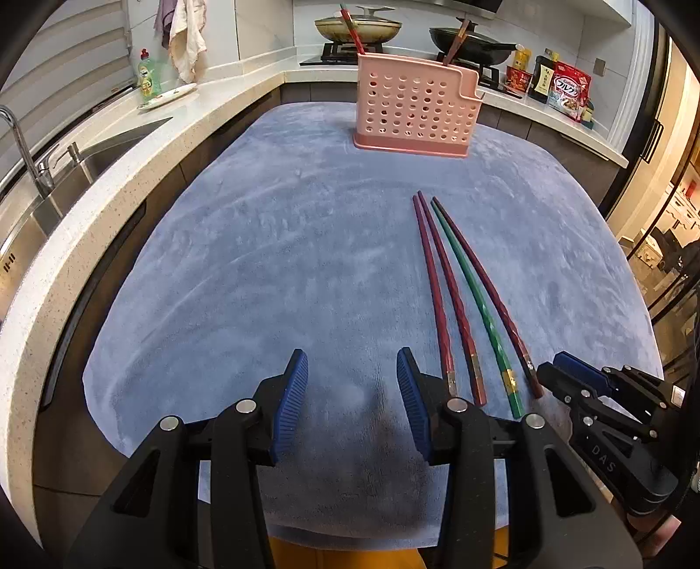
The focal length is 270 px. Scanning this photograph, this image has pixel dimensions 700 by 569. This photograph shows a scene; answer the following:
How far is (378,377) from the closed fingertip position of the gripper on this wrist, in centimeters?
5.8

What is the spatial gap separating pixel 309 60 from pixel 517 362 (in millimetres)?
1039

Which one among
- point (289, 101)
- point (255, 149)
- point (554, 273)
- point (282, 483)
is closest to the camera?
point (282, 483)

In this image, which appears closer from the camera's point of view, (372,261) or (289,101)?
(372,261)

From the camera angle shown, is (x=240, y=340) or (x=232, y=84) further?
(x=232, y=84)

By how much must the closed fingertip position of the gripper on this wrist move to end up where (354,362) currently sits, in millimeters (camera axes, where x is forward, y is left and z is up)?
(52, -3, -20)

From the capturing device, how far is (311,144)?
0.369 m

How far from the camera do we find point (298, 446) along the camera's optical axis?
0.480ft

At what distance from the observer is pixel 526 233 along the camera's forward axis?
27.6 centimetres

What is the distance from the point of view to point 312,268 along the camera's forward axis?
8.98 inches

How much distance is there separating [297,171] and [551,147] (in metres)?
0.904

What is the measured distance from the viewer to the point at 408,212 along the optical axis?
0.278 meters

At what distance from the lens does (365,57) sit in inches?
9.86

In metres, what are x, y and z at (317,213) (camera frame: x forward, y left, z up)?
(0.269, 0.034, 0.072)

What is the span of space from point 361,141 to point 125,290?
1.196ft

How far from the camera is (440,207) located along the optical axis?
11.26 inches

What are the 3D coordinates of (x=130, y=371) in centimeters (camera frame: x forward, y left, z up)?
(15.9, 18.3, -7.3)

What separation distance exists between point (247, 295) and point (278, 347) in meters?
0.053

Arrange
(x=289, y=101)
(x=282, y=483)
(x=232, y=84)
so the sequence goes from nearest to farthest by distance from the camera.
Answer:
(x=282, y=483) → (x=232, y=84) → (x=289, y=101)

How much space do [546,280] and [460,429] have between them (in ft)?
0.827

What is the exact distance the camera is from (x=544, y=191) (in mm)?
348

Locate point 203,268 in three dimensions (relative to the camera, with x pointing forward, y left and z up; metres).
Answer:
(0.223, 0.136, 0.014)

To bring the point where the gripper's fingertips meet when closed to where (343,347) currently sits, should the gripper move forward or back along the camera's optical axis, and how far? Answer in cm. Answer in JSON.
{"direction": "forward", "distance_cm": 5.8}

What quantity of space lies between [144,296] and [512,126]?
3.261ft

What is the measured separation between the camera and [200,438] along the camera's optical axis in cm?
6.5

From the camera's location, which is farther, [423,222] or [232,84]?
[232,84]

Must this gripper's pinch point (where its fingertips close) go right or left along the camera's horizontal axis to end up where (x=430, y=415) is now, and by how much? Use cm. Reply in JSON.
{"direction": "right", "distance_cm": 2.5}
